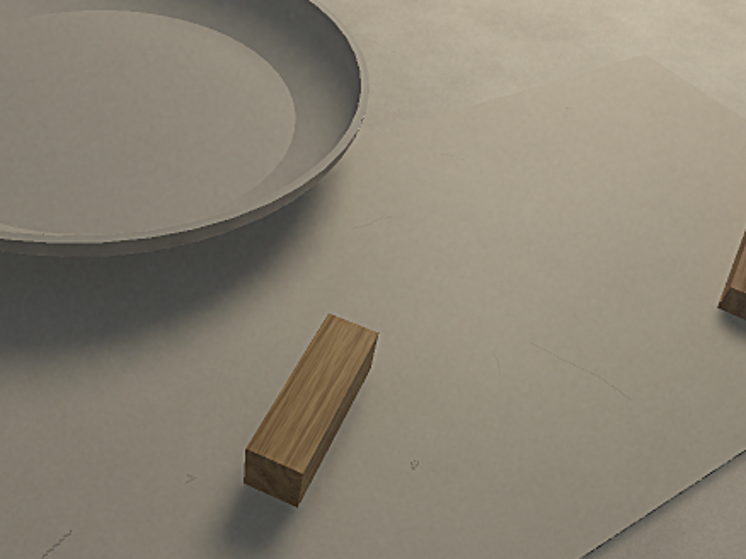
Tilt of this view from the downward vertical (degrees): 46 degrees
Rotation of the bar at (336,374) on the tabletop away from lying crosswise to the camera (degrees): 69 degrees
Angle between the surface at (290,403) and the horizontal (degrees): 0 degrees
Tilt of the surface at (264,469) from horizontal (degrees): 90 degrees
